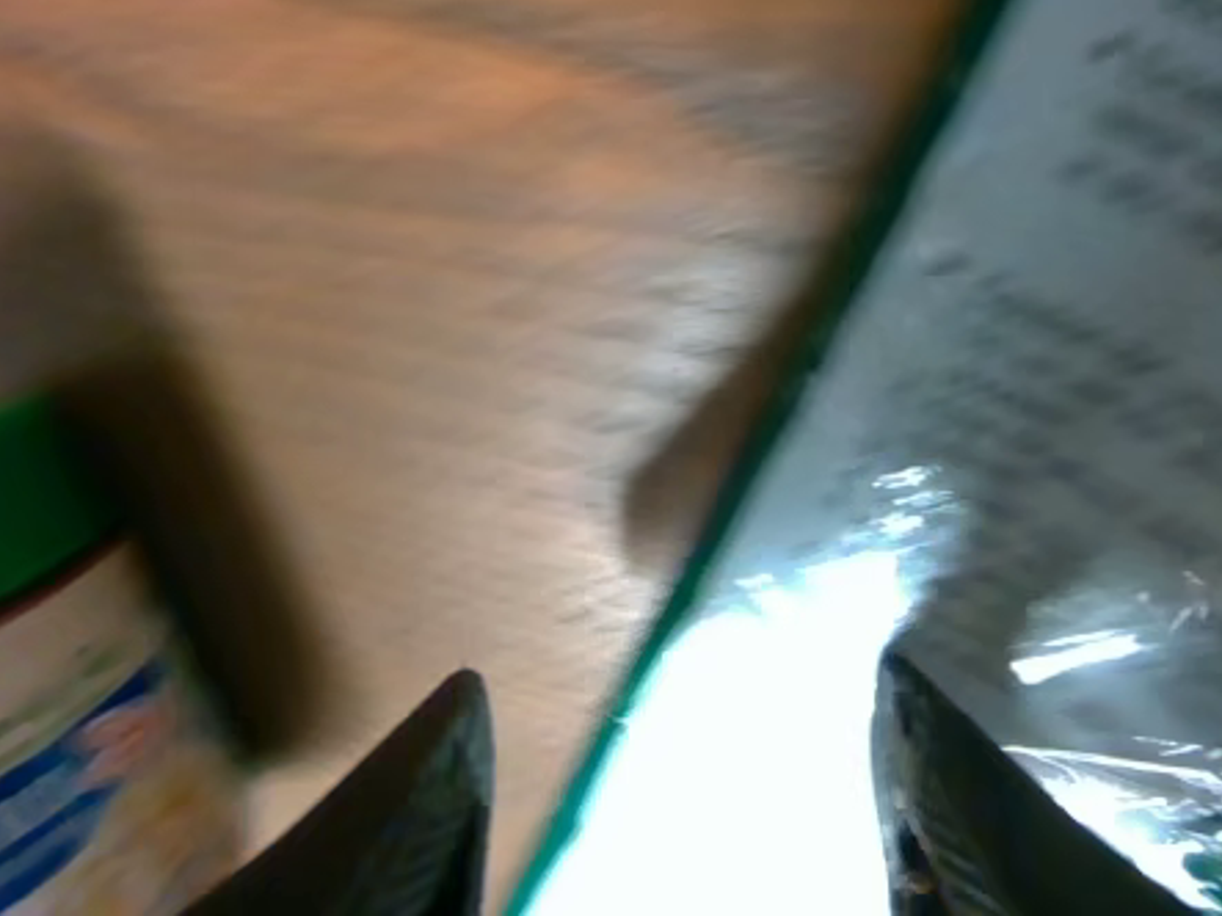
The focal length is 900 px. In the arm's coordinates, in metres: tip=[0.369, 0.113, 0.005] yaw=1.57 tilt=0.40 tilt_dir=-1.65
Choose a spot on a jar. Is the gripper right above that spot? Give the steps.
Jar: pixel (15, 768)
Going straight down, the gripper lands at: (713, 659)
Error right in the image ~ -0.080 m
Error up in the image ~ -0.017 m
Image right, in the arm's axes = (cos(yaw), sin(yaw)) = (cos(1.57), sin(1.57)) = (0.001, 1.000)
Image up, in the arm's axes = (-sin(yaw), cos(yaw)) = (-1.000, 0.001)
Move = error right * image right + error up * image up = -0.080 * (0.001, 1.000) + (-0.017) * (-1.000, 0.001) = (0.017, -0.080) m
Goal = tip + move = (0.369, 0.113) + (0.017, -0.080) = (0.386, 0.033) m
Length of the move = sqrt(0.017**2 + (-0.080)**2) = 0.082 m
Lined up (within 0.02 m)? 0.082 >= 0.02, so no
